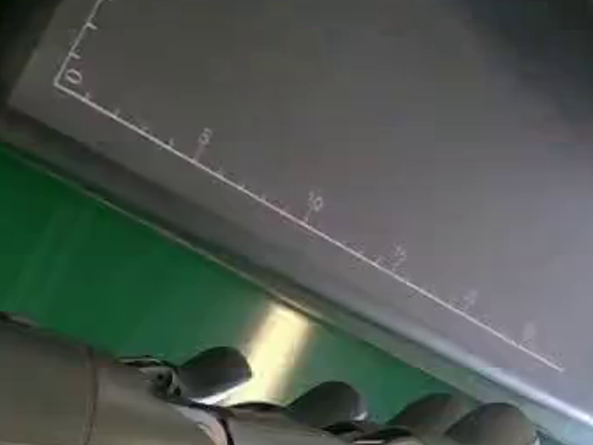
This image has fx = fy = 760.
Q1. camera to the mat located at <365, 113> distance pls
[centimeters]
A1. 26.3 centimeters

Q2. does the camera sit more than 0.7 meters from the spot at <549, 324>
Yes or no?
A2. no

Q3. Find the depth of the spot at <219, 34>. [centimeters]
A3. 22.6 centimeters

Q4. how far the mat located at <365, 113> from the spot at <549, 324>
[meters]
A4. 0.152 meters

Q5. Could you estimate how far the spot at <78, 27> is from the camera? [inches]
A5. 7.9 inches

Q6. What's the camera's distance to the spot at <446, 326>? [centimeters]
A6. 30.7 centimeters

